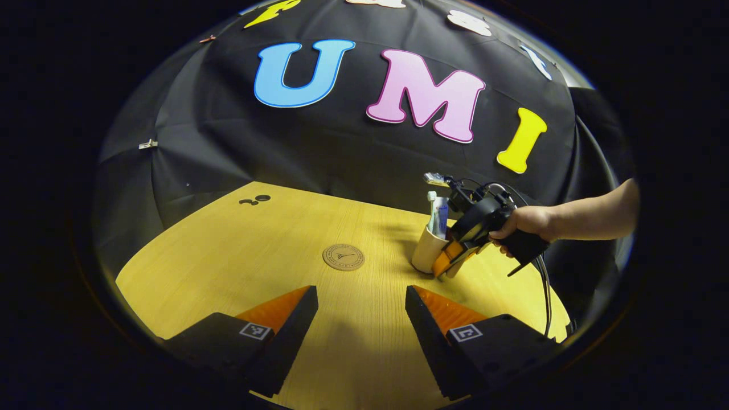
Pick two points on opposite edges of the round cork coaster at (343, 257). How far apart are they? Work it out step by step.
Actual size ≈ 8.7 cm
Edge pixels: (322, 255), (364, 259)
Size in the image = √((364 - 322)² + (259 - 255)²) = 42 px
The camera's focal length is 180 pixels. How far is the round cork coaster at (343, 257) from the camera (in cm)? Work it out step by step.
Distance from the camera = focal length · actual size / size in the image = 180 · 8.7 / 42 = 37.3 cm
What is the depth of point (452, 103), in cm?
43.5
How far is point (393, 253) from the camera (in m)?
0.406
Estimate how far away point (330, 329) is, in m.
0.197
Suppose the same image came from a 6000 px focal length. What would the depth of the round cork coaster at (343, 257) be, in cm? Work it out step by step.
Distance from the camera = focal length · actual size / size in the image = 6000 · 8.7 / 42 = 1242.9 cm
